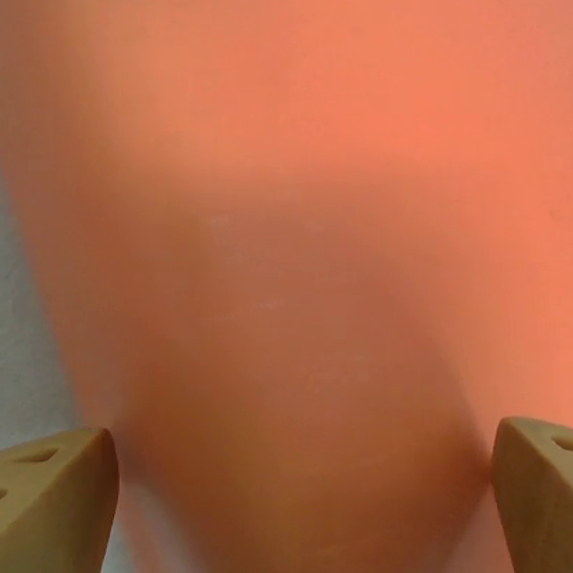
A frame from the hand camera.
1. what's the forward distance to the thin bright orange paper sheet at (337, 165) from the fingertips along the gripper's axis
0.012 m.
